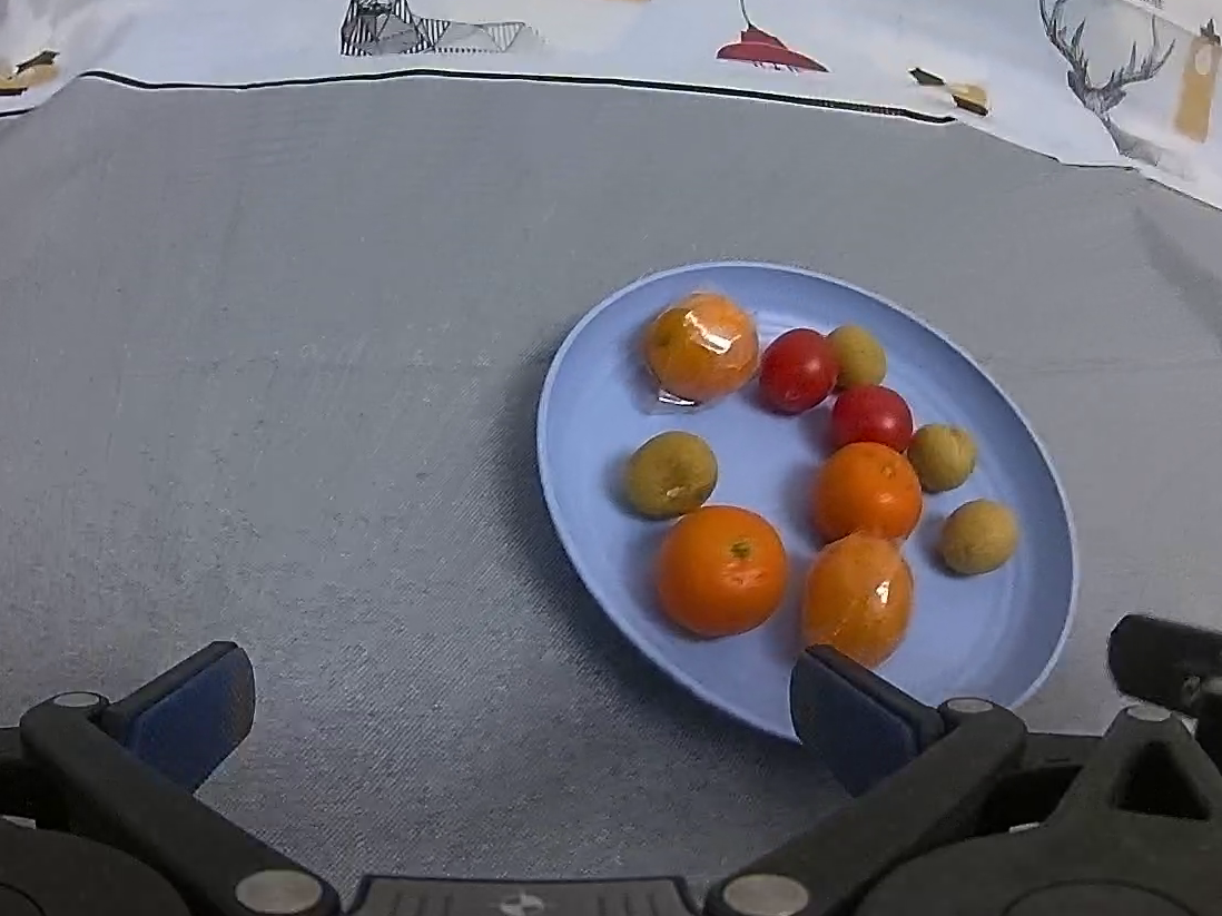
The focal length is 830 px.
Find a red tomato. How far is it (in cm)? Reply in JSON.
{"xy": [800, 367], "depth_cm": 29.0}
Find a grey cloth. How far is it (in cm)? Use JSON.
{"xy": [89, 387], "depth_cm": 26.7}
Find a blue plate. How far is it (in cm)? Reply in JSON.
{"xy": [992, 633], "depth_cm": 25.0}
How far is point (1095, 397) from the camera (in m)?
0.34
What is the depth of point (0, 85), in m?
0.39
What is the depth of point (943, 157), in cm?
44.7
